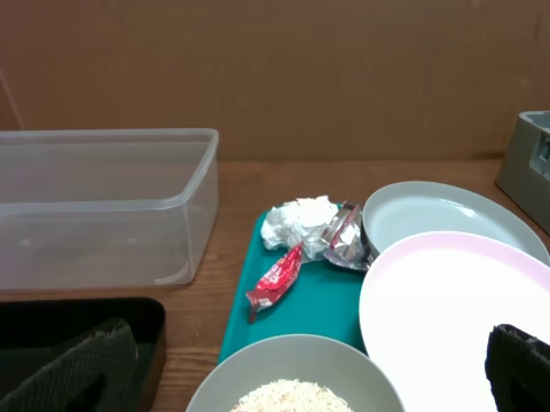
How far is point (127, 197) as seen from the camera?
50.1 cm

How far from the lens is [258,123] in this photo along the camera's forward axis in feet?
1.985

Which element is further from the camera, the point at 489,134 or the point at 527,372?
the point at 489,134

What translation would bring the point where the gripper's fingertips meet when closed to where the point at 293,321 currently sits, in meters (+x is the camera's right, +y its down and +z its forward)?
(0.008, 0.064, 0.221)

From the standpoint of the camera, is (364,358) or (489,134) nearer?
(364,358)

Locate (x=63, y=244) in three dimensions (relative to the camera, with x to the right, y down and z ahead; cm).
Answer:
(-18.0, 3.3, 33.7)

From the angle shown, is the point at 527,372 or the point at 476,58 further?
the point at 476,58

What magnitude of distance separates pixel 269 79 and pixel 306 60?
0.205ft

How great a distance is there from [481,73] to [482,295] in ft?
1.279

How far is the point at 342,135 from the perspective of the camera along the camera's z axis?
23.71 inches

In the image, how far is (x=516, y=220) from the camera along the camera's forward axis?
388 mm

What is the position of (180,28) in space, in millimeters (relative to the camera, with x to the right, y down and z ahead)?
(-134, -255, 546)

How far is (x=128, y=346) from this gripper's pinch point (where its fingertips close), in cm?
4.5

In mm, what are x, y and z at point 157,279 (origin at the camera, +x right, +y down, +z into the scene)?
(-109, 69, 360)

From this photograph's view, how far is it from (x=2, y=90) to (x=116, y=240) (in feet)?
1.516

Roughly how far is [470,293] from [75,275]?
0.356 meters

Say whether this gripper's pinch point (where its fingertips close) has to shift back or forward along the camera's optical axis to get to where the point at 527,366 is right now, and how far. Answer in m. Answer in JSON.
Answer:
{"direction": "back", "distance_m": 0.021}

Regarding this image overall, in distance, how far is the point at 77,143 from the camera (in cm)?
47.4

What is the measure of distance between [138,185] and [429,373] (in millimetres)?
399

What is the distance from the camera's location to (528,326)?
0.273 meters

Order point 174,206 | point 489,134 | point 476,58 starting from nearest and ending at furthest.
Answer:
point 174,206, point 476,58, point 489,134

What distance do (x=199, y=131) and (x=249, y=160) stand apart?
0.604 ft

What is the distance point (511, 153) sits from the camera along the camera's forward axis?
0.483 metres

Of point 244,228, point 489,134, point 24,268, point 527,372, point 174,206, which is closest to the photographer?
point 527,372

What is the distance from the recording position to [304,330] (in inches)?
12.05

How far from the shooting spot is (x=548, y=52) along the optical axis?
513 mm

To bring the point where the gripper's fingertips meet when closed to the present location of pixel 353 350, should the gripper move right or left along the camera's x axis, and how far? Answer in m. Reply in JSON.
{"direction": "right", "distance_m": 0.040}
